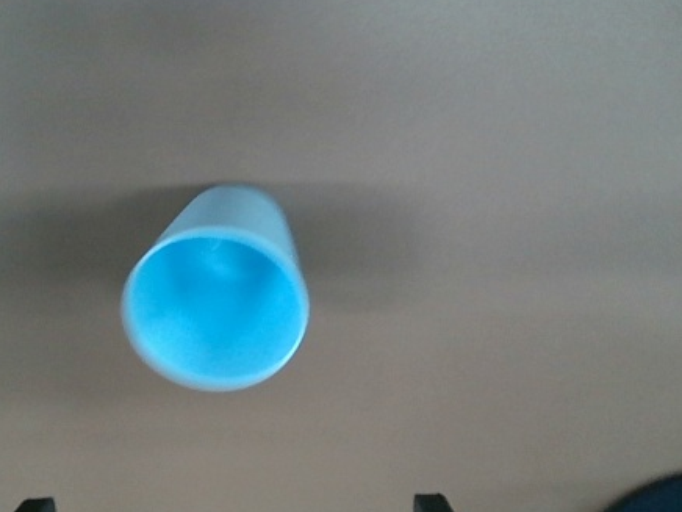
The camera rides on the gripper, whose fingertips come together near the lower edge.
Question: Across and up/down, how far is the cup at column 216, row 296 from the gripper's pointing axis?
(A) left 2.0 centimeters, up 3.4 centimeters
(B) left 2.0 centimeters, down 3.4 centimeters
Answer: (A) left 2.0 centimeters, up 3.4 centimeters

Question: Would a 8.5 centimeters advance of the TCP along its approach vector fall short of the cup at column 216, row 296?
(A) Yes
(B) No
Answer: (A) Yes

